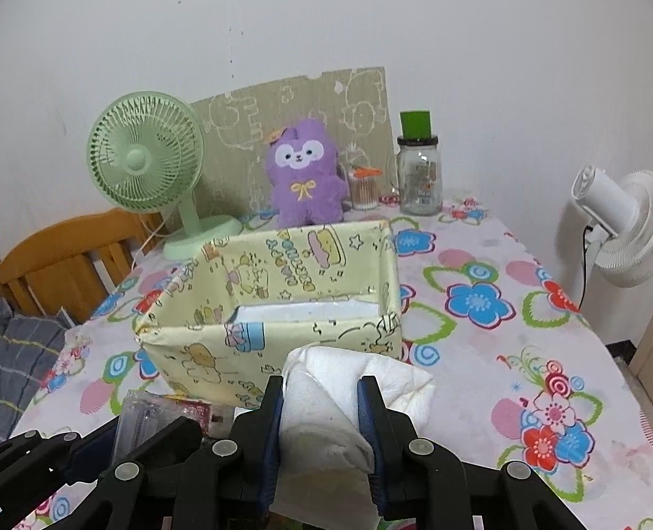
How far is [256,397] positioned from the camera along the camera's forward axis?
22.8 cm

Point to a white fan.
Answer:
[633, 229]

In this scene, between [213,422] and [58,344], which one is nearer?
[213,422]

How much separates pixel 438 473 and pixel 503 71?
29.67 inches

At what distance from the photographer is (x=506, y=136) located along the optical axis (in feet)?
1.966

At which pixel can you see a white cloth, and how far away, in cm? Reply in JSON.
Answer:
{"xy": [351, 380], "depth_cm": 11.8}

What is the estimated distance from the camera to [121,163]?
429mm

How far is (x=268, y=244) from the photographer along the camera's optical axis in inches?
12.92

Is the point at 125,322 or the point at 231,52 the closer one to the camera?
the point at 125,322

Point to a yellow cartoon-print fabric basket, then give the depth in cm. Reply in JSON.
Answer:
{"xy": [240, 344], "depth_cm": 19.8}

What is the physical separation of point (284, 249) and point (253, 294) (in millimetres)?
69

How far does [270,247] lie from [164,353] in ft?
0.514

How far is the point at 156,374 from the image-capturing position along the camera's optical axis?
304 mm

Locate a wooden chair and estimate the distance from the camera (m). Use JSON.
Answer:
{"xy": [62, 260], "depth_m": 0.740}

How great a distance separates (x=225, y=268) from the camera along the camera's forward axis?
0.348m

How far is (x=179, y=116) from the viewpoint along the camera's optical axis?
1.413 feet

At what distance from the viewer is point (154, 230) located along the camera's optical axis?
2.270ft

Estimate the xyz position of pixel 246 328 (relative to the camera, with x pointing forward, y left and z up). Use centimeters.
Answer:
(19.4, 5.0, -3.9)

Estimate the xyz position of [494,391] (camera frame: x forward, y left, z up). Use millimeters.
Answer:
(226, -140, -100)

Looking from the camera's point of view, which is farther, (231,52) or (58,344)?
(58,344)

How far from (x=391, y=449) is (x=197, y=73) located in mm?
731
